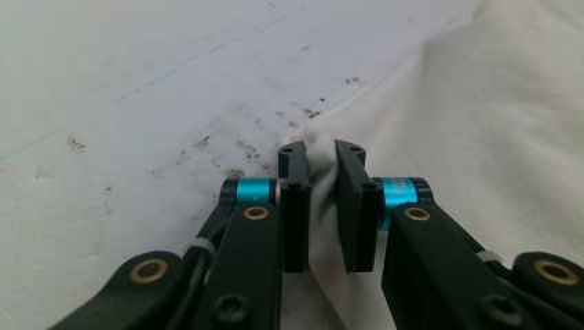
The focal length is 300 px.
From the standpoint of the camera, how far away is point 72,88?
0.121 meters

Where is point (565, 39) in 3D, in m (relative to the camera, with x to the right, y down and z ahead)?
(0.178, -0.081, 0.193)

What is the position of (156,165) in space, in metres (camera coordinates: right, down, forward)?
(-0.049, 0.001, 0.109)

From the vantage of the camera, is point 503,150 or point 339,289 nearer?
point 339,289

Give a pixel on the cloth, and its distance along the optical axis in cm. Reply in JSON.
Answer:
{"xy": [482, 124], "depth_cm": 13.7}

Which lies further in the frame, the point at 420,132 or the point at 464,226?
the point at 420,132

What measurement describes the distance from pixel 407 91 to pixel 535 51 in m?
0.106

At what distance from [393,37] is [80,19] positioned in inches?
6.41

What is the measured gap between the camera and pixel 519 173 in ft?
0.400

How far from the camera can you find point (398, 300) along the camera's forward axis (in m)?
0.071

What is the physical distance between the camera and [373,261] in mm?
84

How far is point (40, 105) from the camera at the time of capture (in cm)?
11.5

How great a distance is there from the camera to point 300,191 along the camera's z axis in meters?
0.077

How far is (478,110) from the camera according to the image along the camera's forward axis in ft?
0.471

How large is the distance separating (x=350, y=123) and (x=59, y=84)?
0.120 metres

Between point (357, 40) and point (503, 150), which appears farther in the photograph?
point (357, 40)

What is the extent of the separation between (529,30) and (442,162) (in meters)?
0.148

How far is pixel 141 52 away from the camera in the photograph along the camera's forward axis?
137 millimetres
